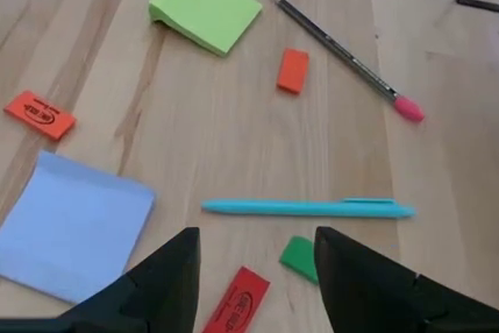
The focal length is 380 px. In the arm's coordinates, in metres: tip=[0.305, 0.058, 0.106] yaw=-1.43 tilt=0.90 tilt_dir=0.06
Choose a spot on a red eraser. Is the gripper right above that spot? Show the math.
Red eraser: at (230, 320)
Going straight down, the gripper lands at: (218, 317)
Offset right in the image ≈ 0.008 m
Offset up in the image ≈ -0.001 m
Image right, in the arm's axes = (cos(yaw), sin(yaw)) = (cos(-1.43), sin(-1.43)) = (0.140, -0.990)
Image up, in the arm's axes = (-sin(yaw), cos(yaw)) = (0.990, 0.140)
Move = offset right · image right + offset up · image up = 0.008 · (0.140, -0.990) + (-0.001) · (0.990, 0.140) = (0.000, -0.008) m
New position = tip + move = (0.305, 0.058) + (0.000, -0.008) = (0.305, 0.050) m
Length of the move = √(0.000² + (-0.008)²) = 0.008 m
Lined up (within 0.02 m)? 0.008 < 0.02, so yes
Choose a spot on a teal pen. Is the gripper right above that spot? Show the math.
Teal pen: at (354, 207)
Going straight down, the gripper lands at: (218, 317)
Offset right in the image ≈ 0.091 m
Offset up in the image ≈ 0.071 m
Image right, in the arm's axes = (cos(yaw), sin(yaw)) = (cos(-1.43), sin(-1.43)) = (0.140, -0.990)
Image up, in the arm's axes = (-sin(yaw), cos(yaw)) = (0.990, 0.140)
Move = offset right · image right + offset up · image up = 0.091 · (0.140, -0.990) + 0.071 · (0.990, 0.140) = (0.083, -0.080) m
New position = tip + move = (0.305, 0.058) + (0.083, -0.080) = (0.388, -0.022) m
Length of the move = √(0.083² + (-0.080)²) = 0.115 m
Lined up (within 0.02 m)? 0.115 ≥ 0.02, so no
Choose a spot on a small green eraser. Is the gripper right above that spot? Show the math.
Small green eraser: at (297, 257)
Going straight down, the gripper lands at: (218, 317)
Offset right in the image ≈ 0.050 m
Offset up in the image ≈ 0.036 m
Image right, in the arm's axes = (cos(yaw), sin(yaw)) = (cos(-1.43), sin(-1.43)) = (0.140, -0.990)
Image up, in the arm's axes = (-sin(yaw), cos(yaw)) = (0.990, 0.140)
Move = offset right · image right + offset up · image up = 0.050 · (0.140, -0.990) + 0.036 · (0.990, 0.140) = (0.043, -0.044) m
New position = tip + move = (0.305, 0.058) + (0.043, -0.044) = (0.348, 0.014) m
Length of the move = √(0.043² + (-0.044)²) = 0.062 m
Lined up (within 0.02 m)? 0.062 ≥ 0.02, so no
